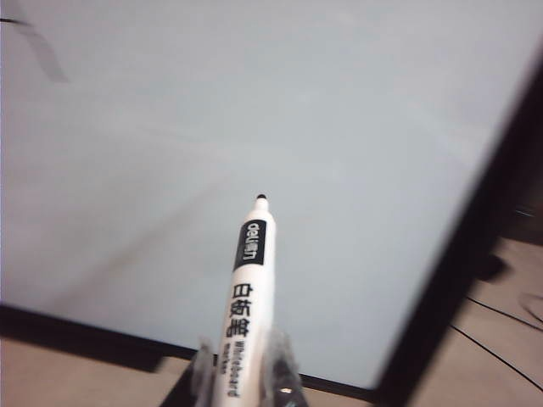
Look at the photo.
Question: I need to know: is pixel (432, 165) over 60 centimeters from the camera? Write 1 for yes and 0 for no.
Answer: 0

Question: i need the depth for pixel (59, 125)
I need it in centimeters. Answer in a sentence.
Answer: Its depth is about 30.8 centimeters.

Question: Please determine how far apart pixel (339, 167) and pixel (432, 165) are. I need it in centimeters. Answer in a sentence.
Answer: That's roughly 6.7 centimeters.

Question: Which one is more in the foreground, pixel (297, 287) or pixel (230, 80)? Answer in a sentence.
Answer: Pretty sure it's pixel (230, 80).

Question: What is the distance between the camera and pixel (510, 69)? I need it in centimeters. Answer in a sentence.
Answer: It's roughly 25.2 centimeters from the lens.

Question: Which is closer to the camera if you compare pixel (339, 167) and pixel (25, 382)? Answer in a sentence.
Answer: Pixel (339, 167) is nearer the lens.

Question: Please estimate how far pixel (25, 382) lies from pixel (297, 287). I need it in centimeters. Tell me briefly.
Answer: Just about 109.6 centimeters.

